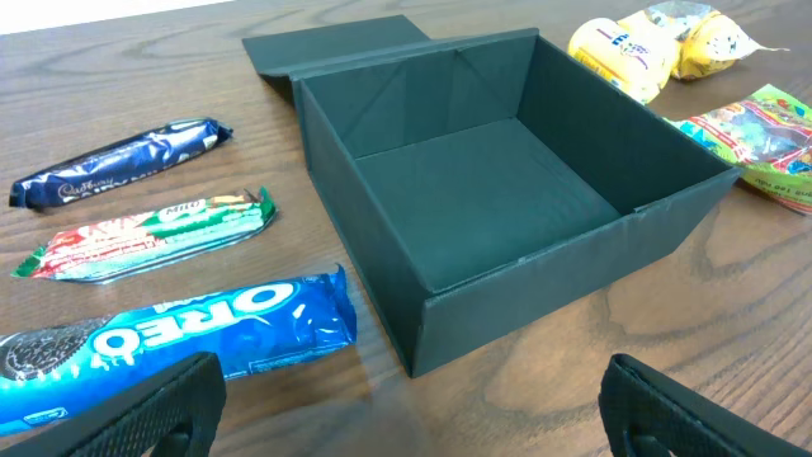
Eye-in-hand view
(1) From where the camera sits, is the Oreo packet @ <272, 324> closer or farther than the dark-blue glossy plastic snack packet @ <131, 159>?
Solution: closer
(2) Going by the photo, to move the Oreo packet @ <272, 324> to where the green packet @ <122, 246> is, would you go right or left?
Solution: left
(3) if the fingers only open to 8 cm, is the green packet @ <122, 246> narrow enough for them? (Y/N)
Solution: Y
